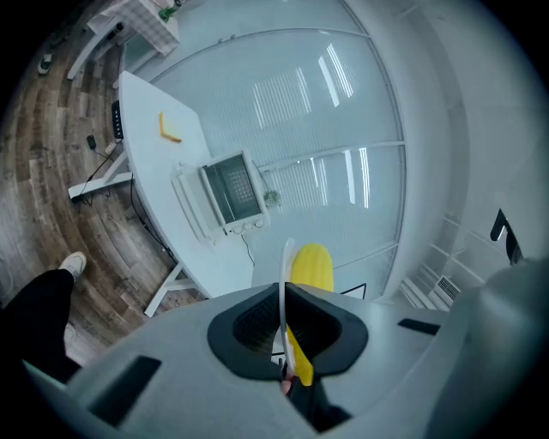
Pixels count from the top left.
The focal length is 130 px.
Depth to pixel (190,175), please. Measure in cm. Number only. 50.8
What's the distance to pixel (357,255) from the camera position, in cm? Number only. 123.2
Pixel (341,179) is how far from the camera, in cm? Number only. 92.8
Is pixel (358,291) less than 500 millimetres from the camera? No.
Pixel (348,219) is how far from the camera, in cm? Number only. 106.3
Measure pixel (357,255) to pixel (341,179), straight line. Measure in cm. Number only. 83.3
